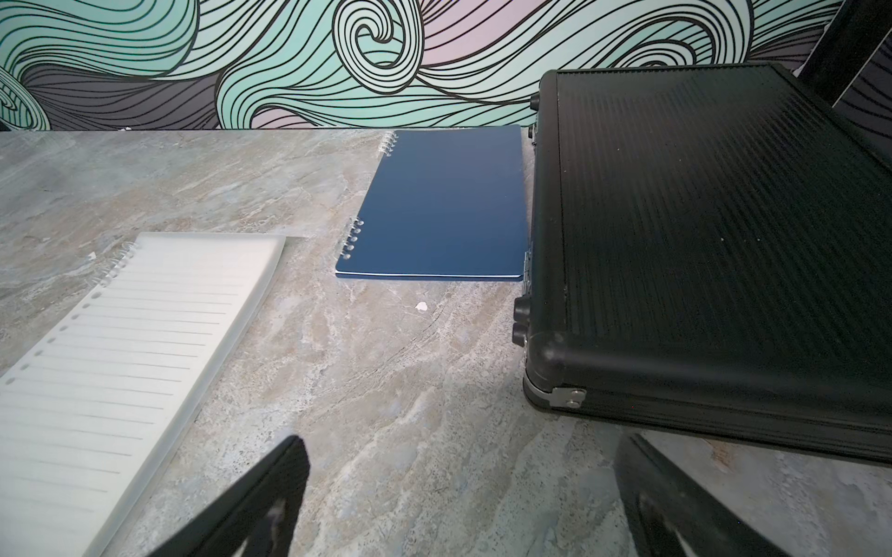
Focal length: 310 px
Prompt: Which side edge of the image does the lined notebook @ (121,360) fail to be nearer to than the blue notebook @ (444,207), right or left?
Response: right

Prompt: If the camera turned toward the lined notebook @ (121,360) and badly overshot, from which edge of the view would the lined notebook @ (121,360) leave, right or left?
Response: right

